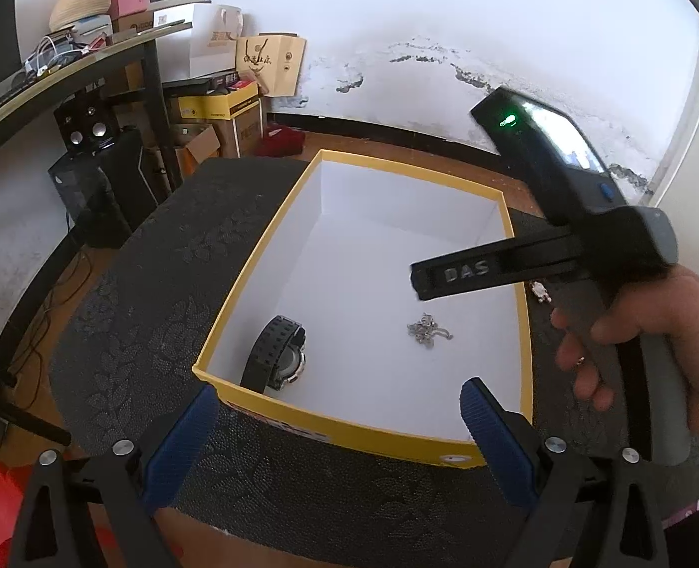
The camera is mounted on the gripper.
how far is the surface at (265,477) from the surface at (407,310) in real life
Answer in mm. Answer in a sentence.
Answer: As the crow flies, the surface at (407,310) to the surface at (265,477) is 237 millimetres.
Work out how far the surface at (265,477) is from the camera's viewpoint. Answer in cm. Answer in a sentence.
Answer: The range from the camera to the surface at (265,477) is 22.5 centimetres.
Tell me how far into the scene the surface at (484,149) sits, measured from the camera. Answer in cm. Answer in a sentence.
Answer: In camera coordinates, the surface at (484,149) has a depth of 146.0 centimetres.
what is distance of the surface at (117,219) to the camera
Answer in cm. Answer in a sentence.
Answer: The surface at (117,219) is at a depth of 82.2 centimetres.
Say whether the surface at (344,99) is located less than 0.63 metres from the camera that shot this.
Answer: no
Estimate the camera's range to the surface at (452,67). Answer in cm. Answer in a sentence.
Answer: In camera coordinates, the surface at (452,67) has a depth of 116.7 centimetres.
